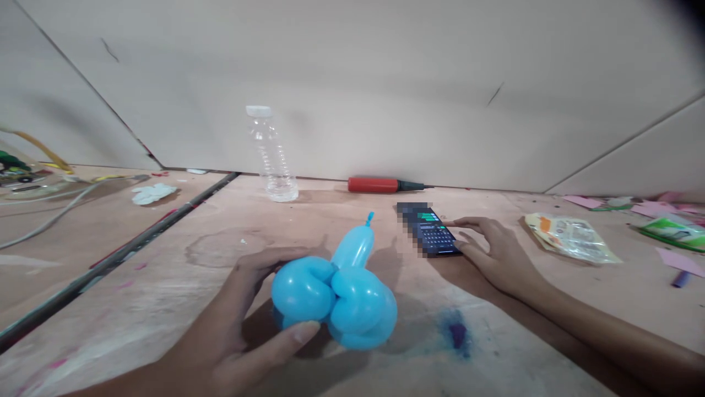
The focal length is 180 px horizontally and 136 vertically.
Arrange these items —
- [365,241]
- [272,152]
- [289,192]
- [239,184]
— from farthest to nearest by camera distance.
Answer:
[239,184] > [289,192] > [272,152] > [365,241]

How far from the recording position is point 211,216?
1.064 ft

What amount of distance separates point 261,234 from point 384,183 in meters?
0.291

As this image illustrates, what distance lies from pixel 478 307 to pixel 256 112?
46.2 cm

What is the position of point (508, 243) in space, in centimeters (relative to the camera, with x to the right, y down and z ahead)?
(20.4, 8.7, 24.6)

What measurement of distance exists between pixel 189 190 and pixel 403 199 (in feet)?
1.550

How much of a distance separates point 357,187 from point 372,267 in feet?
0.774

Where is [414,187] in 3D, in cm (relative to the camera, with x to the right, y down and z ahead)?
(13.6, -3.1, 45.8)

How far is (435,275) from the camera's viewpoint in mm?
263

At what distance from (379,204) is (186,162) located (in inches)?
18.97

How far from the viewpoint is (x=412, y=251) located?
0.985 feet

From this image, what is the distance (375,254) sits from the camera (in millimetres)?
288

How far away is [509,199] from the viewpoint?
0.520 meters

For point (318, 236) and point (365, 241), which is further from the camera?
point (318, 236)

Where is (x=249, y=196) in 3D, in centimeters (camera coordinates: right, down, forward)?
(-24.7, 0.0, 39.5)

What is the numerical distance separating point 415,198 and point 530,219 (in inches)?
10.36

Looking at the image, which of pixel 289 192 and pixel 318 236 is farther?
pixel 289 192

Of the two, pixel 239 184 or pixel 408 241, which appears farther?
pixel 239 184

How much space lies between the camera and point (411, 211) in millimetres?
395

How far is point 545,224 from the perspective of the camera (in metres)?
0.388

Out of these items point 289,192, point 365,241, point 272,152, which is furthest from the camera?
point 289,192

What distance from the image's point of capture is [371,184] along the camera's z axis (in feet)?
1.408

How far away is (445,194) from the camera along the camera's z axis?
48.8 cm
